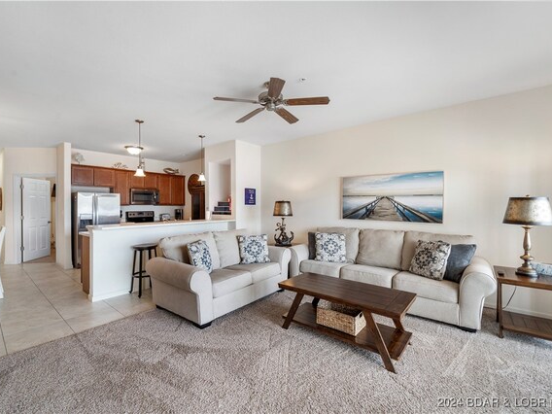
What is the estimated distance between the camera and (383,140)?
13.1ft

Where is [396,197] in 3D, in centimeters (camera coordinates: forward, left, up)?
(386, -179, 14)

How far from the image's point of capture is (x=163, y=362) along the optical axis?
2.05m

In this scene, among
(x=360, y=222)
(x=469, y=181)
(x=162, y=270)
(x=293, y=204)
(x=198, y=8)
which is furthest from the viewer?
(x=293, y=204)

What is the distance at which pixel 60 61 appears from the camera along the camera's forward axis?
86.1 inches

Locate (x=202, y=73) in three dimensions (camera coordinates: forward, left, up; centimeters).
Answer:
(246, 73, 131)

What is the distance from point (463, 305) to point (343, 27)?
2.80 meters

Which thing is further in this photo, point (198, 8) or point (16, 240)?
point (16, 240)

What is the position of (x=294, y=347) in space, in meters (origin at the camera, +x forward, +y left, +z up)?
(2.30, -0.17, -1.27)

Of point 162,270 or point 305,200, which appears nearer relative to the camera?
point 162,270

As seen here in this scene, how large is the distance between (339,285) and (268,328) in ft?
2.81

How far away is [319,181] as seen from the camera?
4.68 m

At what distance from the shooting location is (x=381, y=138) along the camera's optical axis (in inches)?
157

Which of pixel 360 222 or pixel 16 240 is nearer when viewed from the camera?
pixel 360 222

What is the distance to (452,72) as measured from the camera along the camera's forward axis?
2.59 m

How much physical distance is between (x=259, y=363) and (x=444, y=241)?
8.63 feet

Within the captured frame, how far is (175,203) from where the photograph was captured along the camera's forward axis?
7052 millimetres

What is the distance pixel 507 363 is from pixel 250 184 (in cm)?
435

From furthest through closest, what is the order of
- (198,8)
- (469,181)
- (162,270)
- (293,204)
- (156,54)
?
(293,204) > (469,181) > (162,270) > (156,54) > (198,8)

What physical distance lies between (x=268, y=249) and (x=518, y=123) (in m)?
3.42

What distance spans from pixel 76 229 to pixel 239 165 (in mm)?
3599

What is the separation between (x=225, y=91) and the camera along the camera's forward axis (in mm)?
2864

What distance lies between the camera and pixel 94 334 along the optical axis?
2427 millimetres
